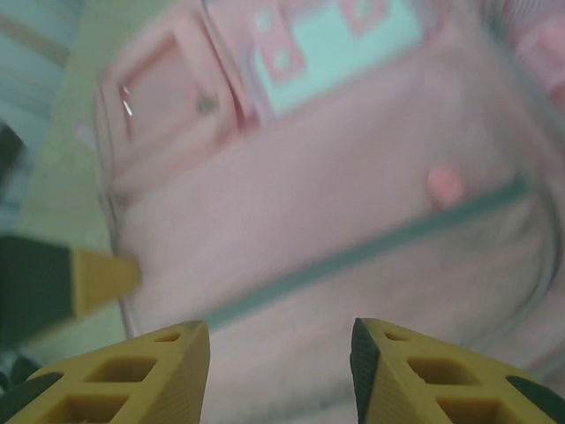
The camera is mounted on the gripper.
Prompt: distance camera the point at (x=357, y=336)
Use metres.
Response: ~0.089 m

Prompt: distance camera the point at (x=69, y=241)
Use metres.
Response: ~0.490 m

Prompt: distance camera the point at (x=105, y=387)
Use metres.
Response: ~0.060 m

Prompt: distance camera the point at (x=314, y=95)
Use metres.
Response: ~0.219 m

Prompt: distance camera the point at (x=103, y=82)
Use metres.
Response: ~0.344 m

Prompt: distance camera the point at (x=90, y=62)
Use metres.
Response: ~0.573 m

